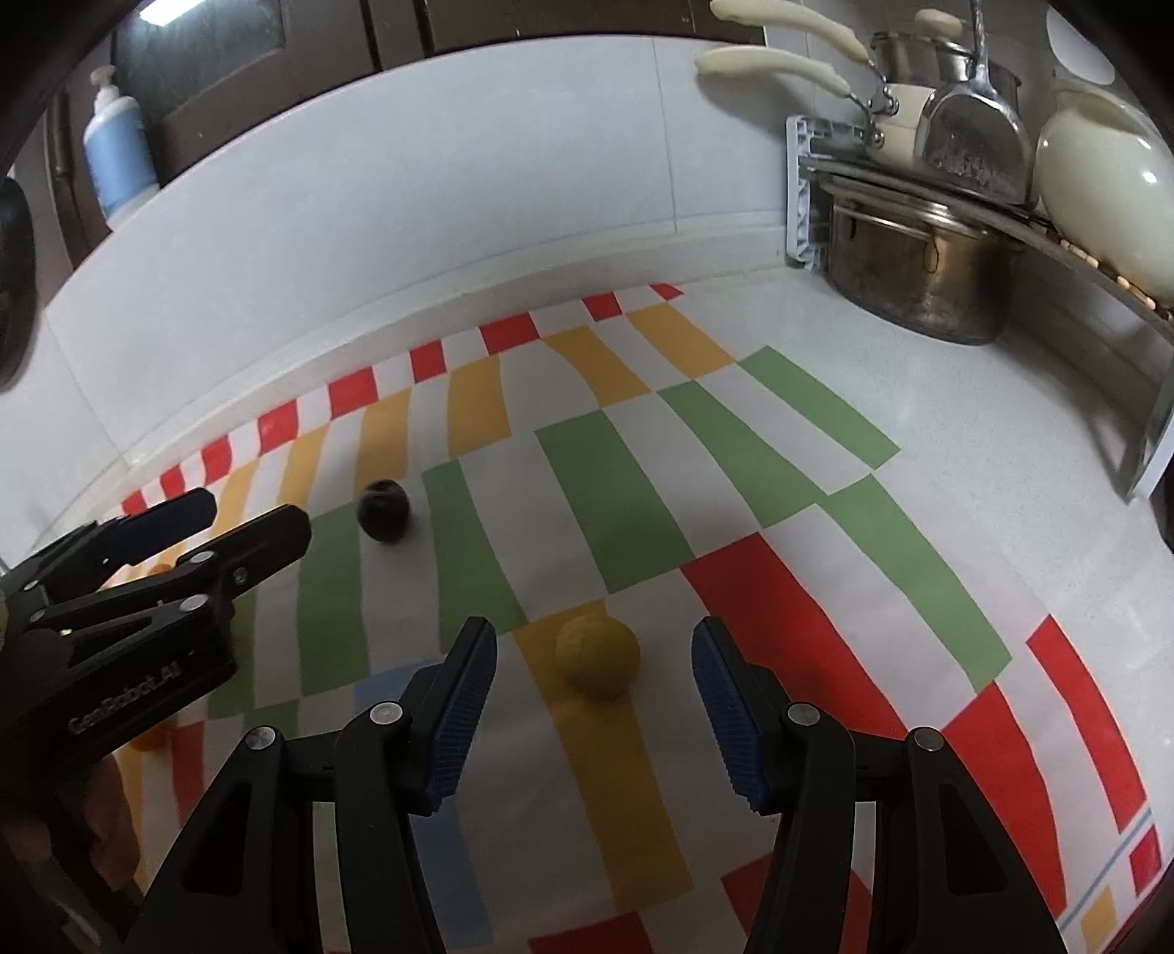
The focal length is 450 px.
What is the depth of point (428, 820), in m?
0.12
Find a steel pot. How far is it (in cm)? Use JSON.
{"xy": [921, 276], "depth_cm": 25.2}
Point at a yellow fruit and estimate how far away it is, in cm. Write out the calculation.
Pixel: (596, 657)
Endpoints: (559, 629), (634, 680)
Apparent span = √((634 − 559)² + (680 − 629)²) = 91 px
Real span ≈ 2.8 cm
Distance from the camera = focal length × real span ÷ apparent span = 450 × 2.8 ÷ 91 = 13.8 cm
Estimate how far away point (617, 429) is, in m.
0.24
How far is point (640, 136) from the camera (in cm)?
28.4
